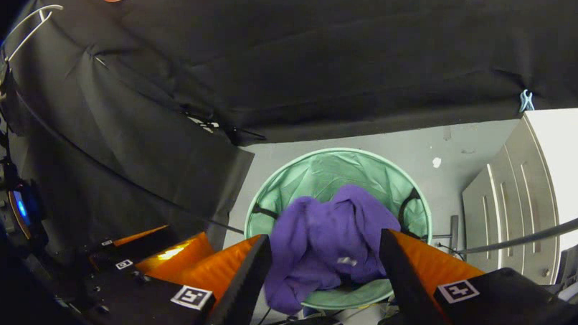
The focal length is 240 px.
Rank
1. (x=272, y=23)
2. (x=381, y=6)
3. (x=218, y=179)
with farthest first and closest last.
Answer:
(x=218, y=179) > (x=272, y=23) > (x=381, y=6)

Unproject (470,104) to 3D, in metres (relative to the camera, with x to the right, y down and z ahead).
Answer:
(0.814, -0.283, 0.773)

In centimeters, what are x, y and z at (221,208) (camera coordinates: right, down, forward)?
(-38.5, 29.9, 125.4)

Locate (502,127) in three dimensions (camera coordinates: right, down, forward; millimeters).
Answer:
(975, -157, 709)

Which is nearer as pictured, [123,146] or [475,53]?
[475,53]

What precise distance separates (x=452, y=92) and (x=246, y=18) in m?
0.85

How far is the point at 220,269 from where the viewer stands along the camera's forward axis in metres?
0.11

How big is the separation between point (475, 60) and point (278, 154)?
1084mm

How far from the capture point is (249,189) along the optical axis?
4.111 feet

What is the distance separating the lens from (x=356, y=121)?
1.01 meters

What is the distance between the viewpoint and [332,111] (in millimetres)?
966

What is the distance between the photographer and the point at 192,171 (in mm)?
1111

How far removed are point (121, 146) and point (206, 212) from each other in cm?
60.6

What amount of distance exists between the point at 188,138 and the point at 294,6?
845 mm

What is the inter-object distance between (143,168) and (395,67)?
3.752 ft

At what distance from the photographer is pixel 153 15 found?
0.52m

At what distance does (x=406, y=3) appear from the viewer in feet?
1.46

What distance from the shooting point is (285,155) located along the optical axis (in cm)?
124.2

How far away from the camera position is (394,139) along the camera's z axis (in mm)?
974

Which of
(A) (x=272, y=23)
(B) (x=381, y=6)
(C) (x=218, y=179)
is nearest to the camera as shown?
(B) (x=381, y=6)

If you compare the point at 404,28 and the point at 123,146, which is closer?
the point at 404,28

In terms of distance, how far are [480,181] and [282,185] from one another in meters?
0.59

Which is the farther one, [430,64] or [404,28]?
[430,64]
